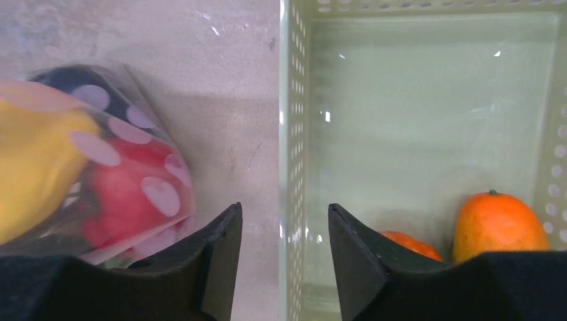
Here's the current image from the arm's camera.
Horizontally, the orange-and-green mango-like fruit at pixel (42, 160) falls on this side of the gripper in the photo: left
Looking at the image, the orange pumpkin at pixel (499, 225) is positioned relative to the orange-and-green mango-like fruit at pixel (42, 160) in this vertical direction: down.
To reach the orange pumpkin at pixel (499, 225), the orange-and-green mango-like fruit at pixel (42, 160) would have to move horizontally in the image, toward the right.
